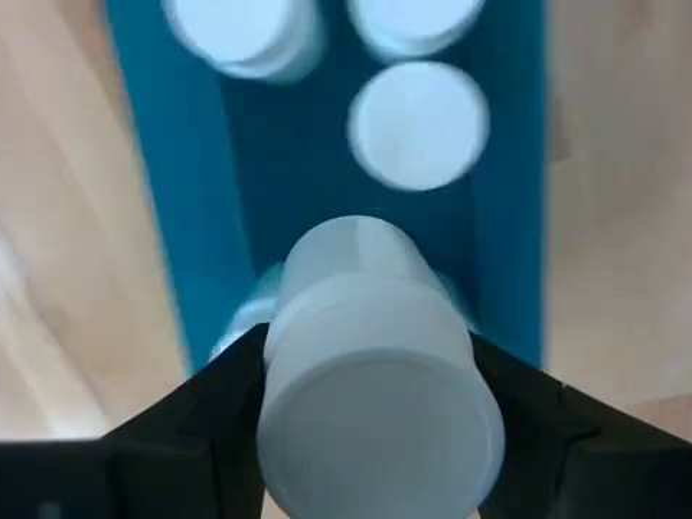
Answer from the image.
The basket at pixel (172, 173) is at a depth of 17 cm.
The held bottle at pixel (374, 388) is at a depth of 7 cm.
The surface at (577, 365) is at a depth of 23 cm.
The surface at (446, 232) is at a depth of 22 cm.
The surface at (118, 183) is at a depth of 22 cm.
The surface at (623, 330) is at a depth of 23 cm.
